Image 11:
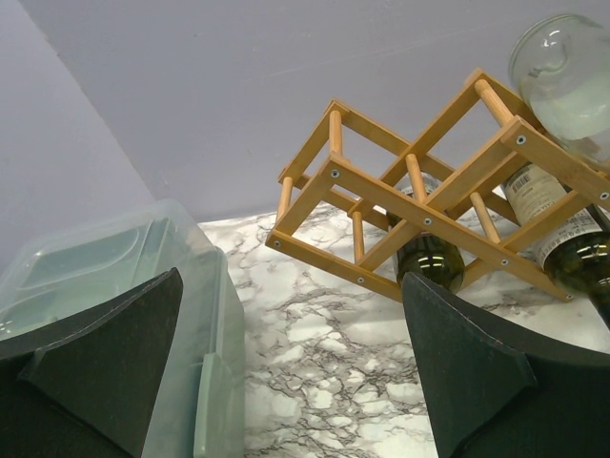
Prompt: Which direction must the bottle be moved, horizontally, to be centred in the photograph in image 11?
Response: Left.

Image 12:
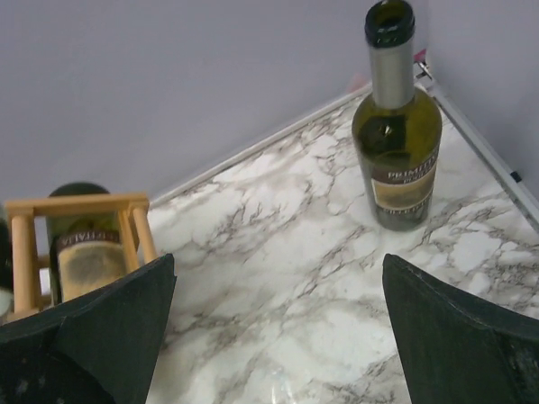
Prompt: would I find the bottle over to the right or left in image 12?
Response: Right.

